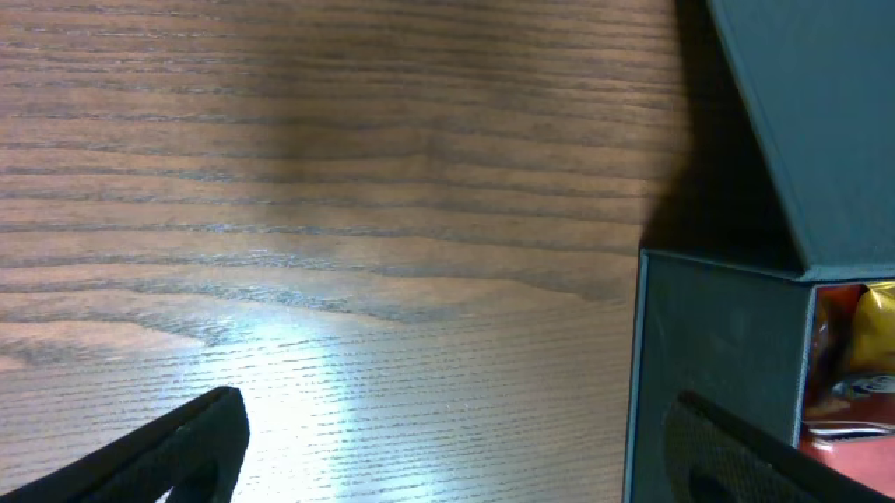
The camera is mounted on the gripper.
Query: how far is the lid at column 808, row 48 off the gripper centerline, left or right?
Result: Probably 13.1 cm to the right.
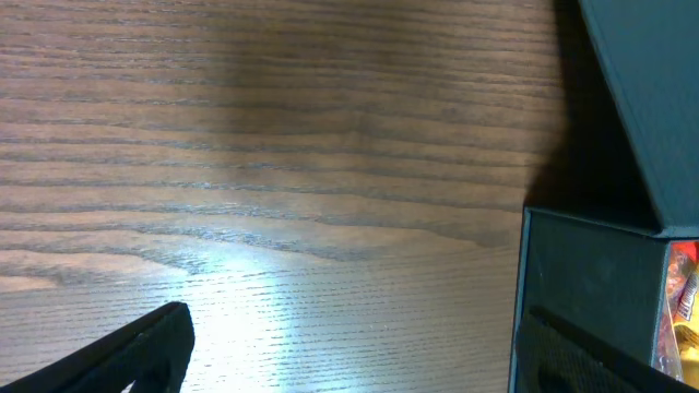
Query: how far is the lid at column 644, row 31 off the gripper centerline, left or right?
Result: Probably 14.0 cm to the right.
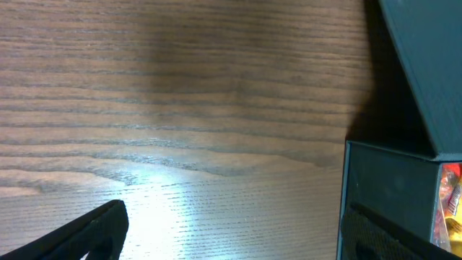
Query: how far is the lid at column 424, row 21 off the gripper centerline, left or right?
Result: Probably 14.2 cm to the right.
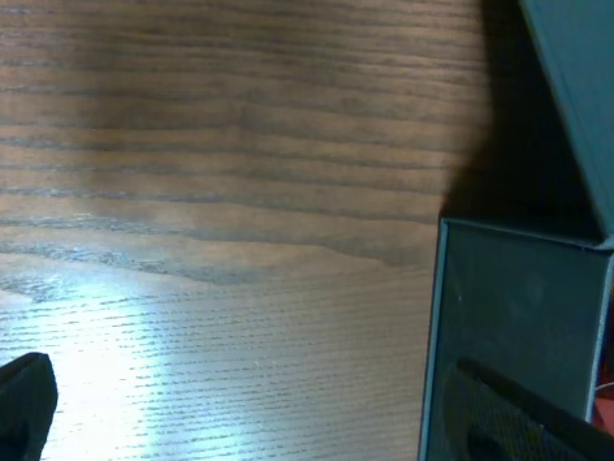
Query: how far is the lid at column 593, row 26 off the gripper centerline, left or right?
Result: Probably 13.3 cm to the right.
